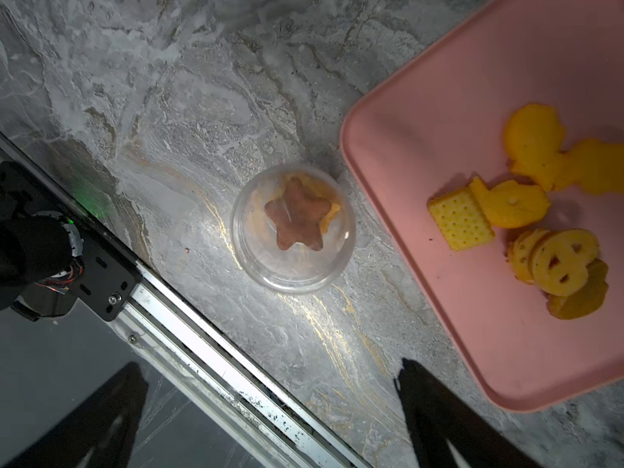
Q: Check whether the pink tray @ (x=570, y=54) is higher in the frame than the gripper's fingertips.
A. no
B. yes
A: B
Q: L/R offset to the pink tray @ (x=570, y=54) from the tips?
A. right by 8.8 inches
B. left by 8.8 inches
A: A
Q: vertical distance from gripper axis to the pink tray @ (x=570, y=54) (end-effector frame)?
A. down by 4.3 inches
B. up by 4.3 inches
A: B
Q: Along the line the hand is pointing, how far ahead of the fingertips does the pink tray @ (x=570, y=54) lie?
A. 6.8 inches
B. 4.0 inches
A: A
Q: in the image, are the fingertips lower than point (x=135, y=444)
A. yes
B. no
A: B
